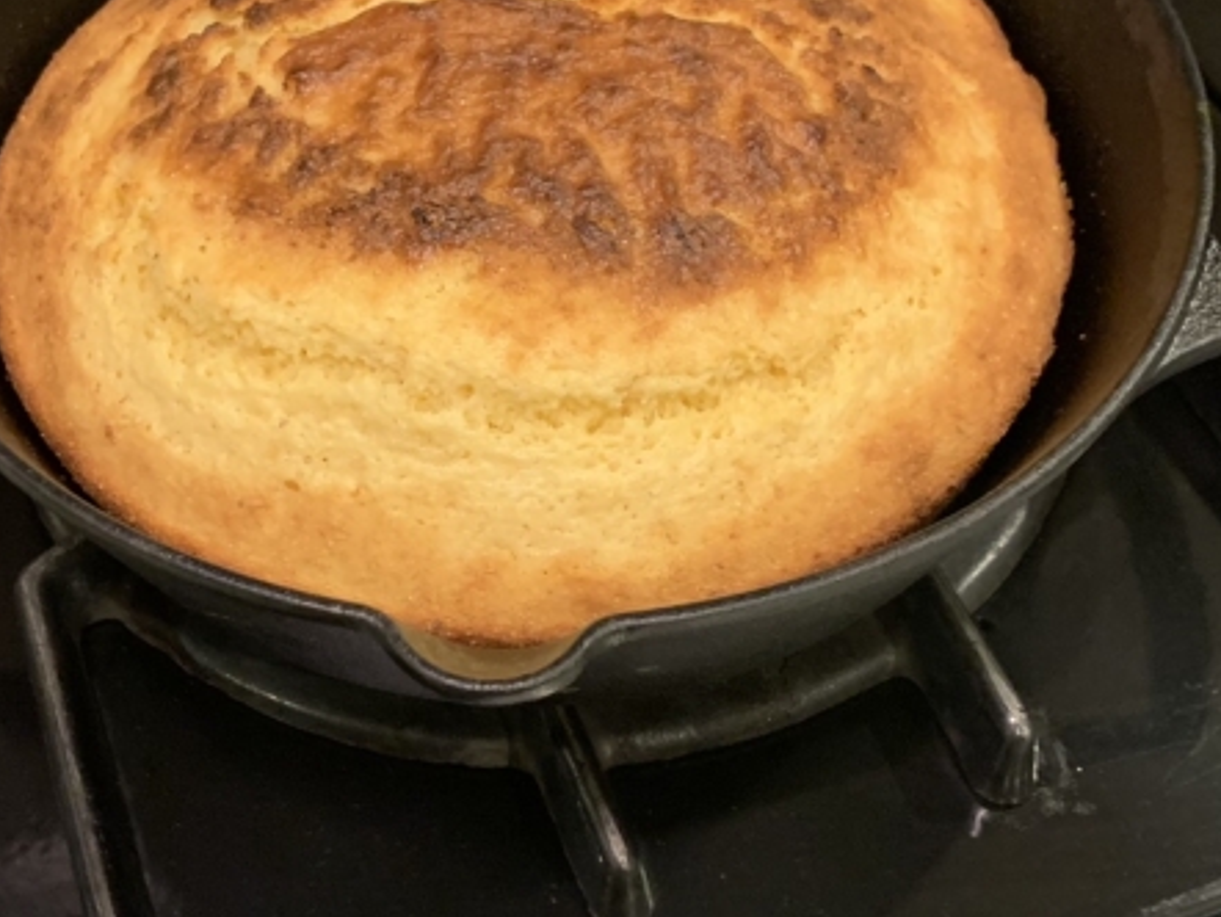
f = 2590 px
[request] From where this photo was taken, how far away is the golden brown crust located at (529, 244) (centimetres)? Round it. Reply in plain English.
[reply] Close to 51 cm.
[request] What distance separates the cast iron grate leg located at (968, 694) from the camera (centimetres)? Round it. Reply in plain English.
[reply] 51 cm, roughly.
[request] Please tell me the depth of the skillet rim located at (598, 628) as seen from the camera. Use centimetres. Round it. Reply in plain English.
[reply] Looks like 44 cm.
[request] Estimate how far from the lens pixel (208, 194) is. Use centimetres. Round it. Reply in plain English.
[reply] 54 cm, roughly.
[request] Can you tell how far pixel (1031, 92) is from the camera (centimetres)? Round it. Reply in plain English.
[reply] Roughly 59 cm from the viewpoint.
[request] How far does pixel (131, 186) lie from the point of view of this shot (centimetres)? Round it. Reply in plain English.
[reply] About 55 cm.
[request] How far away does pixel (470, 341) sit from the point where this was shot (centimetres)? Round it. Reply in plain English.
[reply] I'd say 51 cm.
